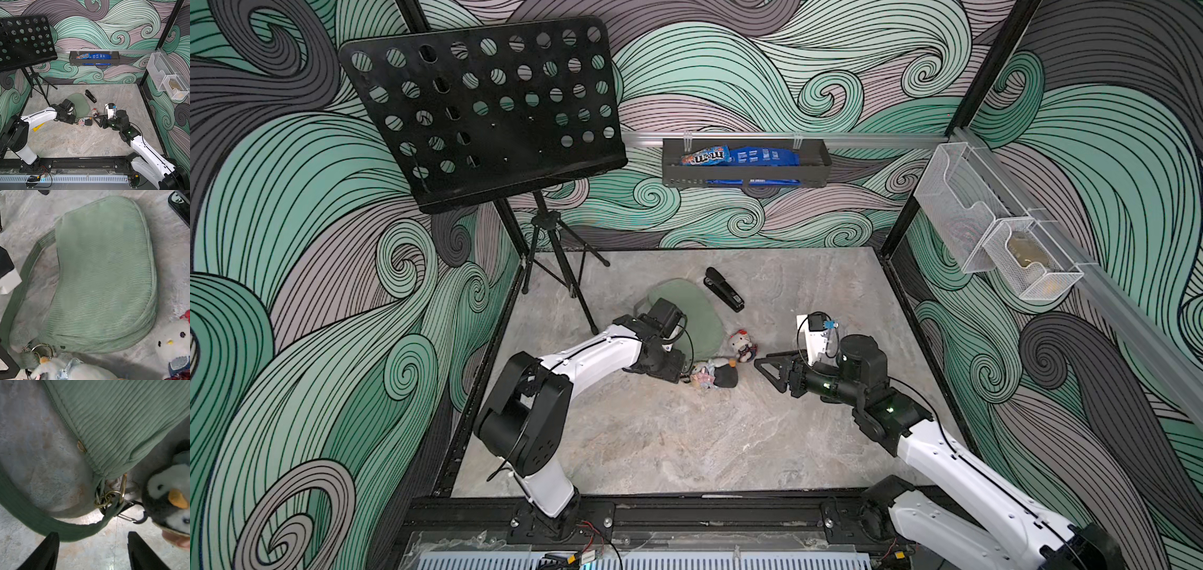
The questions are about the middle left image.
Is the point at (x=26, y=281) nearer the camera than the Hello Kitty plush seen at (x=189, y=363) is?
Nope
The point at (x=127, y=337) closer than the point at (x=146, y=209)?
Yep
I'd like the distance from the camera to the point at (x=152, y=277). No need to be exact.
Roughly 37 centimetres
